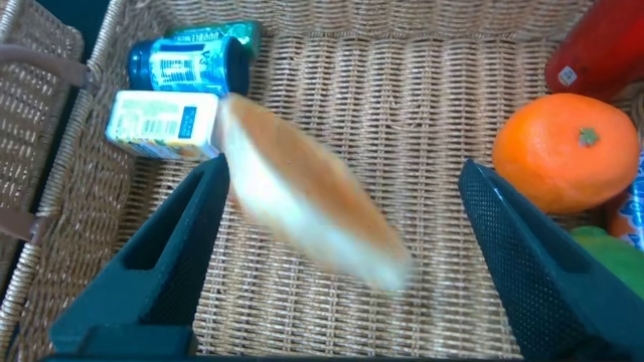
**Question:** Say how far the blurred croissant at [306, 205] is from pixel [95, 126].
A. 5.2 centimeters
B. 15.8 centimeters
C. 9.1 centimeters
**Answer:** B

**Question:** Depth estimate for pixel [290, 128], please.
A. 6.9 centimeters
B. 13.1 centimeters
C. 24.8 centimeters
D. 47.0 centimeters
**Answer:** C

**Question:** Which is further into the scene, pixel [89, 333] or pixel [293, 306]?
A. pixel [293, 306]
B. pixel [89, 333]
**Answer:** A

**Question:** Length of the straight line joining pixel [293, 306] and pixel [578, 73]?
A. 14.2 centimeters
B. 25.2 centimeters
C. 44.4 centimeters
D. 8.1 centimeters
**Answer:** B

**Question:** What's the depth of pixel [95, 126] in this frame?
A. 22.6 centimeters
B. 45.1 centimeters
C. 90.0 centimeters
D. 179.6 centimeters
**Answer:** A

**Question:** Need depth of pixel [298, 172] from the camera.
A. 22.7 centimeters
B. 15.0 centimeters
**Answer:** A

